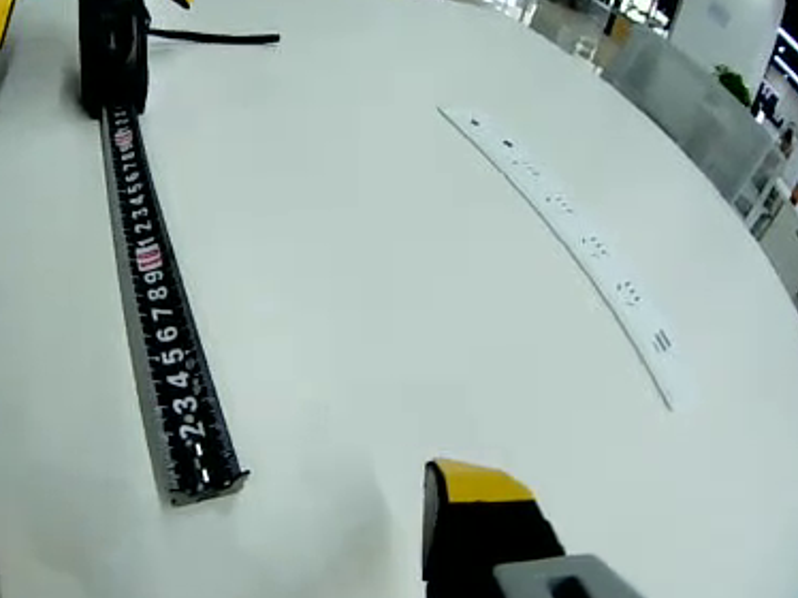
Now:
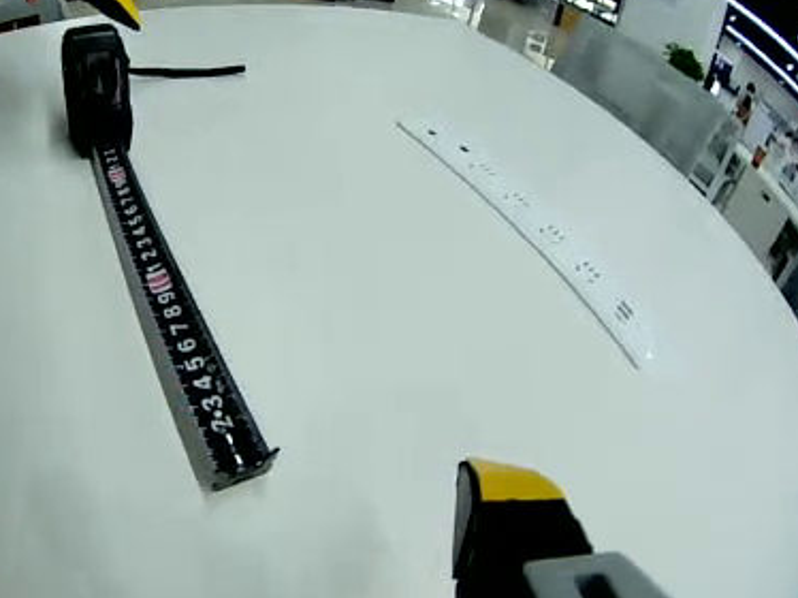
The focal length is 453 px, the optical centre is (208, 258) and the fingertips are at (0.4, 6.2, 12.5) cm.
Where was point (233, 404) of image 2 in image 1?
[208, 409]
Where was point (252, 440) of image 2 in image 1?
[223, 456]
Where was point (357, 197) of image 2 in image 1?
[386, 183]
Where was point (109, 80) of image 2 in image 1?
[124, 37]
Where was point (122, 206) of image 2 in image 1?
[124, 172]
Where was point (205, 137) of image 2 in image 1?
[228, 106]
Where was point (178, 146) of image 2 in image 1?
[199, 112]
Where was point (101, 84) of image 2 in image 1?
[114, 41]
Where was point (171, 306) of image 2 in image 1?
[157, 287]
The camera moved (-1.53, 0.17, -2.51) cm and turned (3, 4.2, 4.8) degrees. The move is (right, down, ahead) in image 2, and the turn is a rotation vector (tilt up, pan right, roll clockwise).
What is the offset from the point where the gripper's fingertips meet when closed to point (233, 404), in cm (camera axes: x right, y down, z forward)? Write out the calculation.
In image 1: (208, 409)
Lens distortion: small
With the camera's turn undone = (208, 409) rotated by (-3, -4.2, -4.8) degrees = (188, 437)
Parallax in x = 188 − 233 = -45 px
Pixels from centre = 188 − 208 = -20 px
Depth = (focal length × move right − pixels from centre × move ahead) ÷ parallax = (453 × (-1.53) − (-20) × (-2.51)) ÷ (-45) = (-693.09 − 50.2) ÷ (-45) = -743.29 ÷ (-45) = 16.5 cm
Right of the camera ≈ 1.0 cm
Down from the camera ≈ 5.5 cm
Offset = (right, down, depth) − fingertips = (1.0, 5.5, 16.5) − (0.4, 6.2, 12.5) = (0.6, -0.7, 4.0) cm
Between the fingers? no
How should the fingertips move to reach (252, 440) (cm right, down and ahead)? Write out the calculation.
In image 1: (223, 456)
Lens distortion: small
With the camera's turn undone = (223, 456) rotated by (-3, -4.2, -4.8) degrees = (208, 484)
Parallax in x = 208 − 252 = -44 px
Pixels from centre = 208 − 208 = 0 px
Depth = (focal length × move right − pixels from centre × move ahead) ÷ parallax = (453 × (-1.53) − 0 × (-2.51)) ÷ (-44) = (-693.09 − 0) ÷ (-44) = -693.09 ÷ (-44) = 15.8 cm
Right of the camera ≈ 1.7 cm
Down from the camera ≈ 6.8 cm
Offset = (right, down, depth) − fingertips = (1.7, 6.8, 15.8) − (0.4, 6.2, 12.5) = (1.3, 0.6, 3.3) cm
Between the fingers? no
